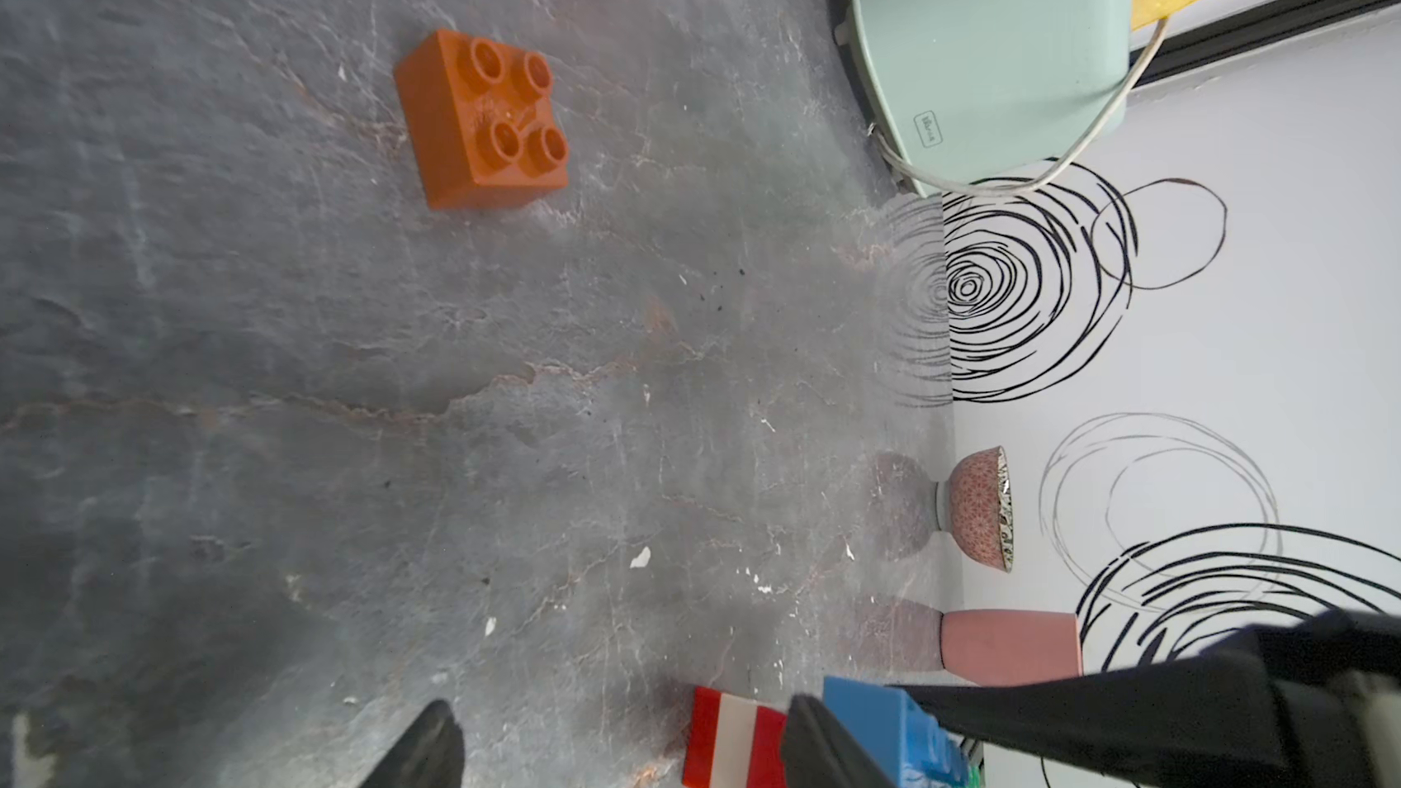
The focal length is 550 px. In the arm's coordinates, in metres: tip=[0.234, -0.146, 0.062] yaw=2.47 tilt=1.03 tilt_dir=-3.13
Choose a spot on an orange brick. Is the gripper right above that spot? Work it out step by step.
Orange brick: at (474, 87)
Spot straight below the gripper: (434, 651)
Offset right in the picture ≈ -0.006 m, after correcting for the viewing angle (in raw pixels, the point is right of the landing spot)
Offset up in the picture ≈ 0.120 m
Picture right, in the arm's axes = (cos(yaw), sin(yaw)) = (cos(2.47), sin(2.47)) = (-0.783, 0.622)
Picture up, in the arm's axes = (-sin(yaw), cos(yaw)) = (-0.622, -0.783)
Move = offset right * picture right + offset up * picture up = -0.006 * (-0.783, 0.622) + 0.120 * (-0.622, -0.783) = (-0.070, -0.098) m
Goal = tip + move = (0.234, -0.146) + (-0.070, -0.098) = (0.164, -0.244) m
Length of the move = sqrt((-0.070)^2 + (-0.098)^2) = 0.120 m
Lined up (within 0.02 m)? 0.120 >= 0.02, so no
